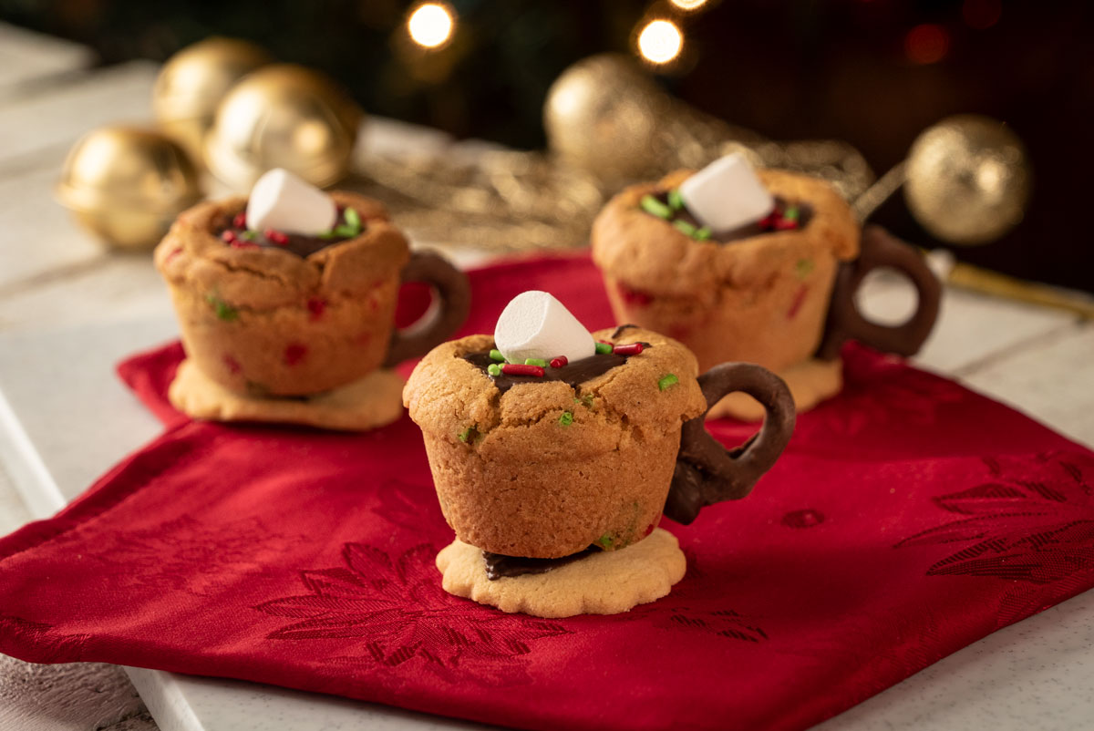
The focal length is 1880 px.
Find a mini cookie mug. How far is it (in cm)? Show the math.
Location: (759, 284)
Edges: (595, 255), (936, 311)
Size in pixels = √((936 - 595)² + (311 - 255)²) = 346 px
Actual size ≈ 6.0 cm
Distance = focal length × actual size / size in pixels = 1880 × 6.0 / 346 = 32.6 cm
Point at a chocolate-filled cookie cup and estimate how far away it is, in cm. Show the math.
Location: (578, 441)
Edges: (430, 458), (791, 421)
Size in pixels = √((791 - 430)² + (458 - 421)²) = 363 px
Actual size ≈ 5.1 cm
Distance = focal length × actual size / size in pixels = 1880 × 5.1 / 363 = 26.4 cm
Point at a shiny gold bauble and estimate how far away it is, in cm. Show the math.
Location: (283, 127)
Edges: (204, 141), (360, 114)
Size in pixels = √((360 - 204)² + (141 - 114)²) = 158 px
Actual size ≈ 3.7 cm
Distance = focal length × actual size / size in pixels = 1880 × 3.7 / 158 = 44.0 cm
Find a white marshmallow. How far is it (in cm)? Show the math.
Location: (541, 329)
Edges: (498, 321), (595, 343)
Size in pixels = √((595 - 498)² + (343 - 321)²) = 99 px
Actual size ≈ 1.4 cm
Distance = focal length × actual size / size in pixels = 1880 × 1.4 / 99 = 26.6 cm
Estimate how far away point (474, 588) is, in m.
0.27
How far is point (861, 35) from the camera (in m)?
0.52
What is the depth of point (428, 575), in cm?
27.9
